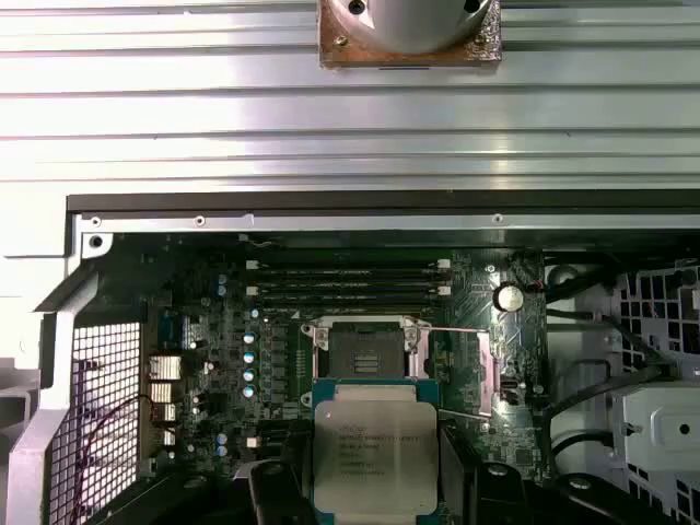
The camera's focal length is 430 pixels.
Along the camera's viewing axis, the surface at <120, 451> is 28.4 cm out.
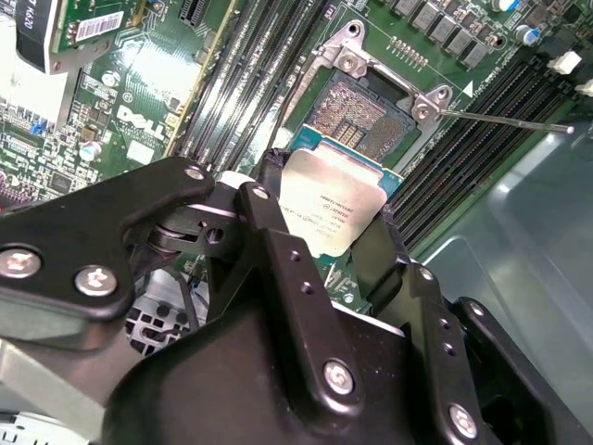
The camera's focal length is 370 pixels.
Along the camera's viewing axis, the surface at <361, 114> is 19.2 cm out.
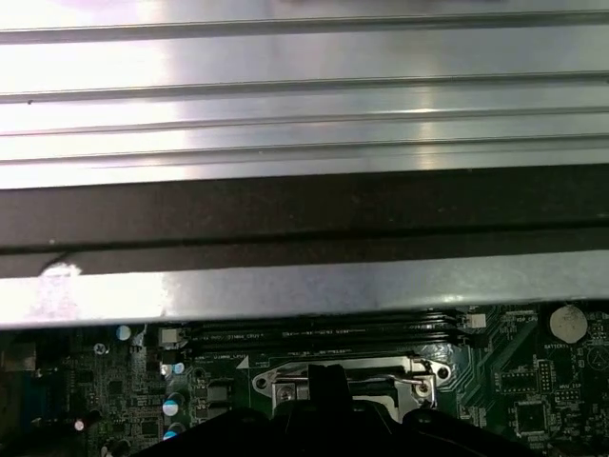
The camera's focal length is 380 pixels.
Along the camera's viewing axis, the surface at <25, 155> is 22.0 cm out.
